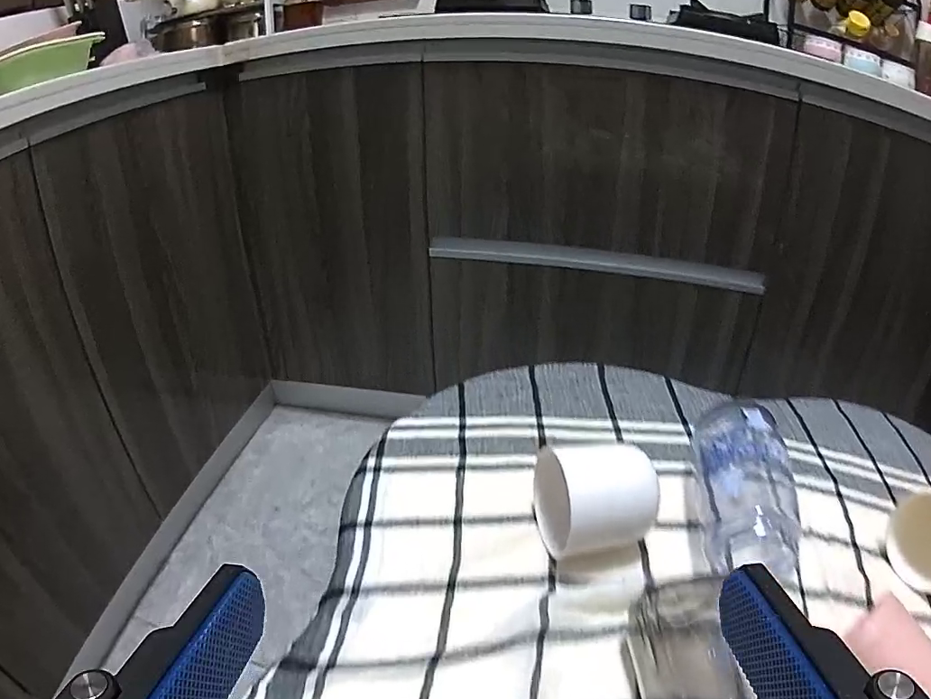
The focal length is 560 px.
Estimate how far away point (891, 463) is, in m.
0.413
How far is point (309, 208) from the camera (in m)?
0.937
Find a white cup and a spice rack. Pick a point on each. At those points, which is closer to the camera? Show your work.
White cup: at (595, 498), depth ≈ 31.1 cm
Spice rack: at (811, 16), depth ≈ 92.2 cm
Depths: 31.1 < 92.2
Answer: white cup
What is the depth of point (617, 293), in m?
0.938
